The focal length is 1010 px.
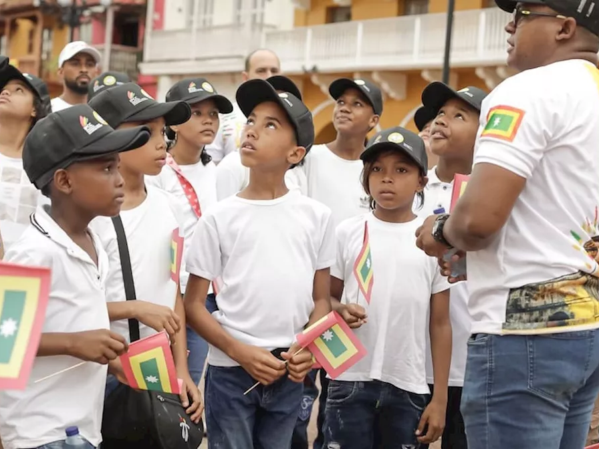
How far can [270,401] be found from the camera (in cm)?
434

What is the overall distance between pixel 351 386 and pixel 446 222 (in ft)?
5.77

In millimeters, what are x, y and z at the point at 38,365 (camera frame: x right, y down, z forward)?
(-885, 480, 3388)

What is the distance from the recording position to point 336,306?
4.63 metres

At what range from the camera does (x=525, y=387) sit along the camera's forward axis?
2993mm

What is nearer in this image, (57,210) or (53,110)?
(57,210)

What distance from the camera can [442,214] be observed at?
11.0ft

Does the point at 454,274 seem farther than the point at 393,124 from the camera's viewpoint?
No

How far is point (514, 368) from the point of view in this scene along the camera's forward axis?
3005mm

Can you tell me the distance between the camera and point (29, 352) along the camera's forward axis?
254 cm

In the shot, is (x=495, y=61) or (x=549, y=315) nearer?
(x=549, y=315)

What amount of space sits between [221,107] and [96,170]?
7.60ft

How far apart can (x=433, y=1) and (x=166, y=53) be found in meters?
8.91

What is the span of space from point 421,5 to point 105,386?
806 inches

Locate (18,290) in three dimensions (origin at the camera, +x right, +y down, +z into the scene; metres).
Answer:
(-0.73, 0.17, 2.58)

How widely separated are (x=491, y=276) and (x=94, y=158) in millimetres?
1429

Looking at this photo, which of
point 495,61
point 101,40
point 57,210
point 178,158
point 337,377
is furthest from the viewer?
point 101,40

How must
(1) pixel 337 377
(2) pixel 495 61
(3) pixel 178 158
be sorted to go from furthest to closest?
(2) pixel 495 61, (3) pixel 178 158, (1) pixel 337 377

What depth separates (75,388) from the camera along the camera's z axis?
341 cm

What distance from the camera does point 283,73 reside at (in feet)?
78.9

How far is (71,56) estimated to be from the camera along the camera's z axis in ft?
24.1

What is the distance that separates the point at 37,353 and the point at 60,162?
2.21ft

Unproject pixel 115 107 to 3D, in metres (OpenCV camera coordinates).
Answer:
(-0.82, -0.52, 4.45)
